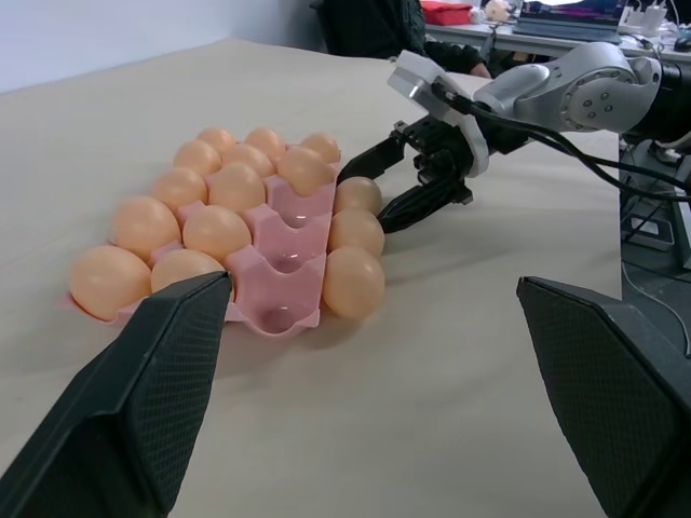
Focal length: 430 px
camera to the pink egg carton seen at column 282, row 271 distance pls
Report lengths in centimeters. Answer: Roughly 26.4 cm from the viewpoint.
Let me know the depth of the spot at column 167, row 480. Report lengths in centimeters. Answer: The depth is 6.9 cm.
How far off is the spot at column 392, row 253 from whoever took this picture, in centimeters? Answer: Depth: 31.7 cm.
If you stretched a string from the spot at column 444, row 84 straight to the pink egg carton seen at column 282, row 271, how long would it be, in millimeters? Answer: I'd say 170 mm.
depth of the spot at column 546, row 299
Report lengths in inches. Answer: Roughly 3.6 in.
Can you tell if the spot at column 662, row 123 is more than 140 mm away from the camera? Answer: Yep.
